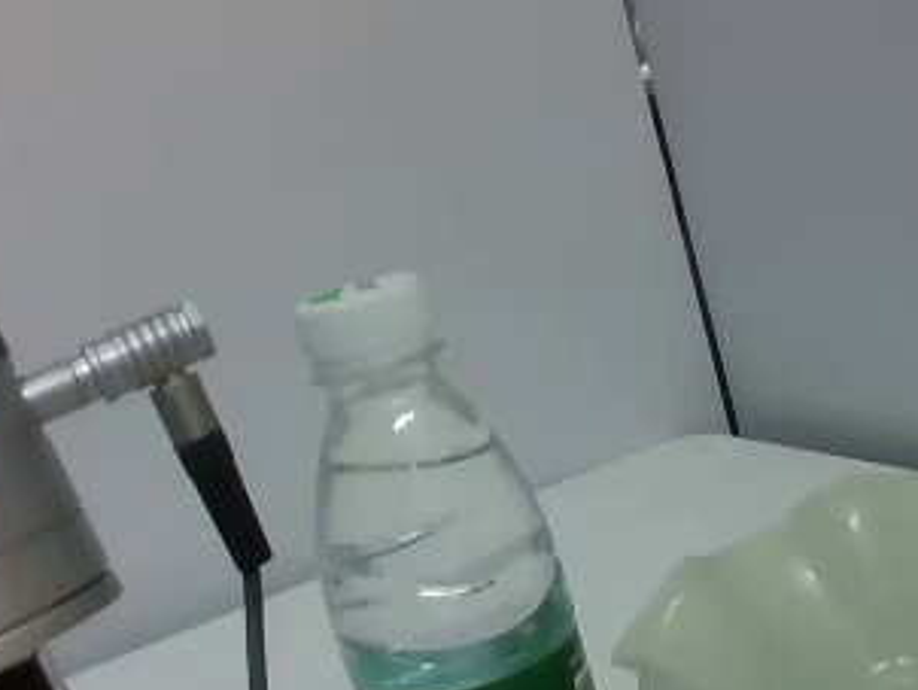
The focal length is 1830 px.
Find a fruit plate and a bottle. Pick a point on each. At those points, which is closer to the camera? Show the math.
Fruit plate: at (791, 655), depth ≈ 55.5 cm
Bottle: at (448, 594), depth ≈ 44.1 cm
Depths: 44.1 < 55.5
Closer: bottle
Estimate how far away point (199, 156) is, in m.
0.824
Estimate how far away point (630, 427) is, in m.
0.939
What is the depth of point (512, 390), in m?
0.909
